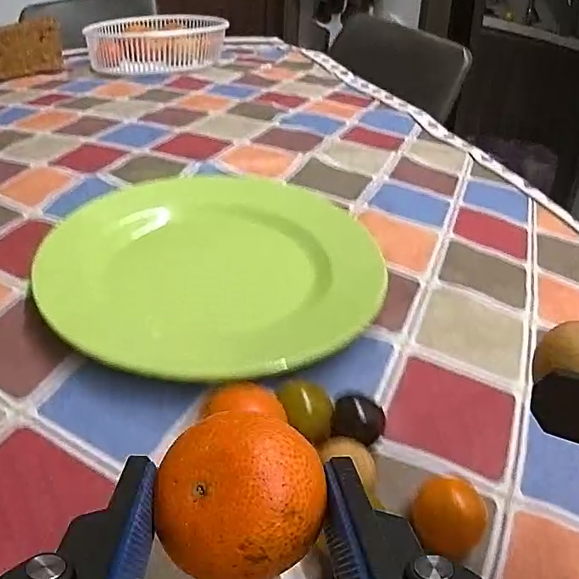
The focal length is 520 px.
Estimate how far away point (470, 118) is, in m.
1.94
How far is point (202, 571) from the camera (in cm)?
10.0
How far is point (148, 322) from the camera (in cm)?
29.0
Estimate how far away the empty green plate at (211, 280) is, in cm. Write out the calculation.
Real size ≈ 21.5 cm
Edge pixels: (29, 274), (388, 284)
Size in pixels = √((388 - 29)² + (284 - 274)²) = 359 px
Distance = focal length × real size / size in pixels = 520 × 21.5 / 359 = 31.1 cm
